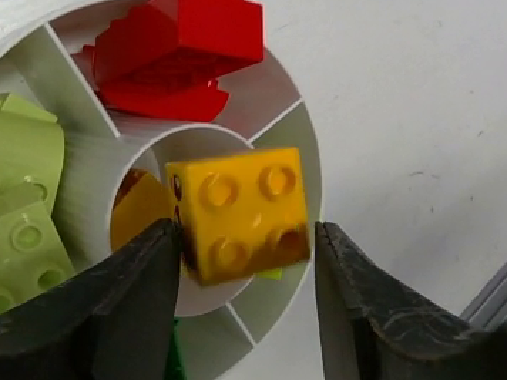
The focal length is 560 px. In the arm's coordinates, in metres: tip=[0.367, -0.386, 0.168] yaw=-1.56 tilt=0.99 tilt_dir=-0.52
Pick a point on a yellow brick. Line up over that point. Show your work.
Yellow brick: pixel (239, 205)
Spot straight below the gripper: (245, 234)
Gap right in the picture: about -0.007 m
Gap up in the picture: about 0.009 m
Picture right, in the arm's axes = (cos(yaw), sin(yaw)) = (cos(-1.56), sin(-1.56)) = (0.011, -1.000)
Picture up, in the arm's axes = (-sin(yaw), cos(yaw)) = (1.000, 0.011)
Move = gap right * picture right + gap up * picture up = -0.007 * (0.011, -1.000) + 0.009 * (1.000, 0.011) = (0.009, 0.007) m
Target = tip + move = (0.367, -0.386) + (0.009, 0.007) = (0.376, -0.379) m
Length of the move = sqrt(0.009^2 + 0.007^2) = 0.011 m
Lined up before the move (within 0.02 m)? 0.011 < 0.02, so yes
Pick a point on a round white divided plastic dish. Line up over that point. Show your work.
Round white divided plastic dish: pixel (126, 141)
Spot straight below the gripper: (245, 234)
Gap right in the picture: about -0.014 m
Gap up in the picture: about 0.024 m
Picture right, in the arm's axes = (cos(yaw), sin(yaw)) = (cos(-1.56), sin(-1.56)) = (0.011, -1.000)
Picture up, in the arm's axes = (-sin(yaw), cos(yaw)) = (1.000, 0.011)
Move = gap right * picture right + gap up * picture up = -0.014 * (0.011, -1.000) + 0.024 * (1.000, 0.011) = (0.024, 0.014) m
Target = tip + move = (0.367, -0.386) + (0.024, 0.014) = (0.391, -0.372) m
Length of the move = sqrt(0.024^2 + 0.014^2) = 0.028 m
Lined up before the move (within 0.02 m)? 0.028 >= 0.02, so no
